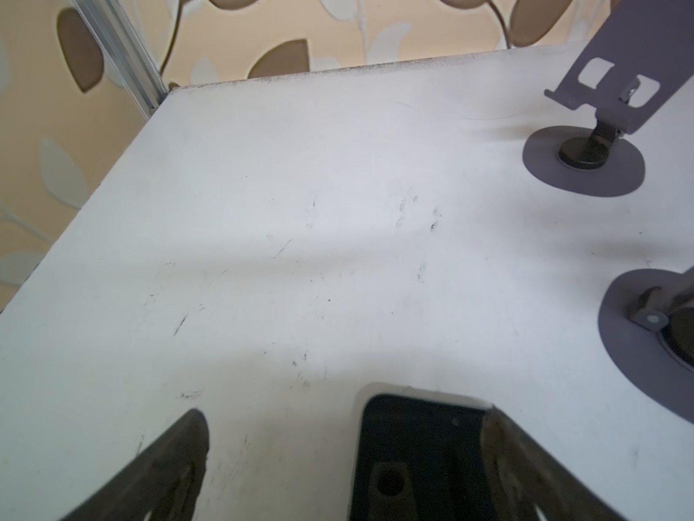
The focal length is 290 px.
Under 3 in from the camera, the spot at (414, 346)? No.
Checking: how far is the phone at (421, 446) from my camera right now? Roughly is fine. Approx. 14 cm.
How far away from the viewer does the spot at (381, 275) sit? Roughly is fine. Approx. 19 cm.
